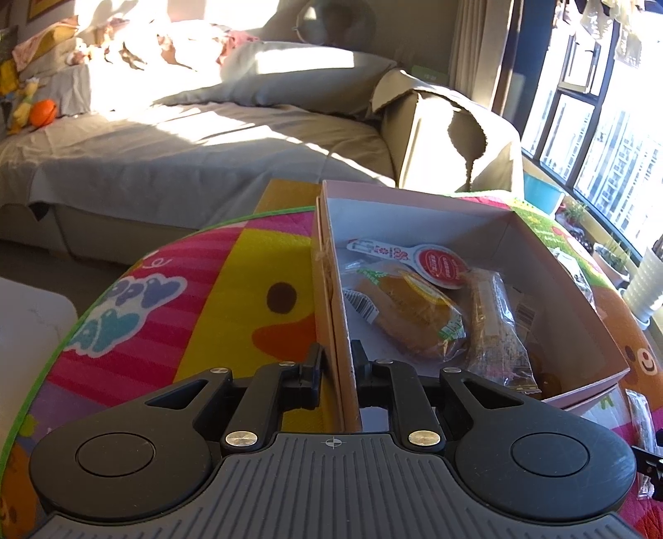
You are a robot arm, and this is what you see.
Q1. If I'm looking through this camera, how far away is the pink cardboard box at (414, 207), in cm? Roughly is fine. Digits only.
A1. 25

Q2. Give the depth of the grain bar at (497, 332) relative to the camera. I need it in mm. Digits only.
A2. 178

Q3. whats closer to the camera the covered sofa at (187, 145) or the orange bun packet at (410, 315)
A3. orange bun packet

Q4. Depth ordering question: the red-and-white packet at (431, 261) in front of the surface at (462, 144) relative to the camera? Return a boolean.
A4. true

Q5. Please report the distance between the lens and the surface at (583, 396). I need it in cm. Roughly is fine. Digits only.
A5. 12

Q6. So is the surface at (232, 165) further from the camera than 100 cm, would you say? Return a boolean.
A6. false

